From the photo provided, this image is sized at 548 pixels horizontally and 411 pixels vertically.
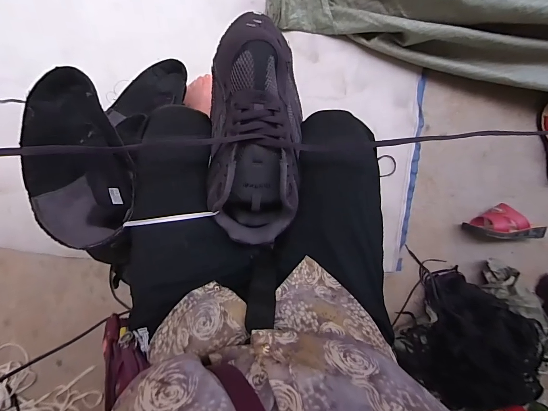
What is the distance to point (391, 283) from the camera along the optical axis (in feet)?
2.89

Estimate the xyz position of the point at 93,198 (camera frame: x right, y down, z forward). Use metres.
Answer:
(-0.292, -0.011, 0.513)

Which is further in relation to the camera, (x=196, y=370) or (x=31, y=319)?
(x=31, y=319)

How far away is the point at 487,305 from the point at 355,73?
2.334ft

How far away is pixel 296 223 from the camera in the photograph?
426 mm

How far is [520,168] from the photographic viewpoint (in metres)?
0.89

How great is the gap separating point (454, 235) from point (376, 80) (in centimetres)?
49.2

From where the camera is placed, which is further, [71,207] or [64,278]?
[64,278]

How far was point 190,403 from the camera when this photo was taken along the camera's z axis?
230mm

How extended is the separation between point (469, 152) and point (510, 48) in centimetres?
26.6

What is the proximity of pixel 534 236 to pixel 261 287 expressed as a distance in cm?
89.9

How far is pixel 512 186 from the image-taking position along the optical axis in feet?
2.95

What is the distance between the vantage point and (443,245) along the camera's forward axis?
886 millimetres

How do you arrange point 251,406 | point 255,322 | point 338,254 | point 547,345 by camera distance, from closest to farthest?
point 251,406 < point 255,322 < point 338,254 < point 547,345

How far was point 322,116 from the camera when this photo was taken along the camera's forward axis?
438 millimetres

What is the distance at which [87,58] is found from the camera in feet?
2.63

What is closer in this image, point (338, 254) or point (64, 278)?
point (338, 254)

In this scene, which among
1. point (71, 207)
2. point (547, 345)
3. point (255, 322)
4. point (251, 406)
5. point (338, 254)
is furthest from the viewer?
point (547, 345)

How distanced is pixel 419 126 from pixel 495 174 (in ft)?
0.91

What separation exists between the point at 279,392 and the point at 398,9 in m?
0.84

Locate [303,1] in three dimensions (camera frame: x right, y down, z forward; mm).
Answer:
(74, -500, 766)

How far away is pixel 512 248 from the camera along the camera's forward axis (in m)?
0.89

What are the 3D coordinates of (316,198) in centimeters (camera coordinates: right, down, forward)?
(5.5, -0.8, 40.0)
